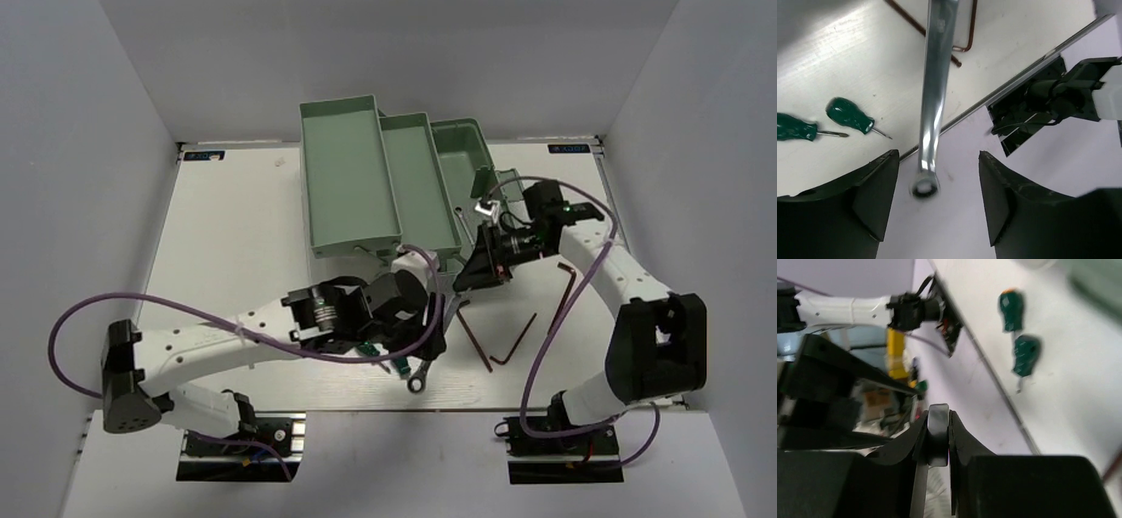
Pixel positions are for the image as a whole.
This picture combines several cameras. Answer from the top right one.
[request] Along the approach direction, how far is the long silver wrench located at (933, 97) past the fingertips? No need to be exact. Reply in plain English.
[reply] The along-axis distance from the fingertips to the long silver wrench located at (933, 97) works out to 4 cm.
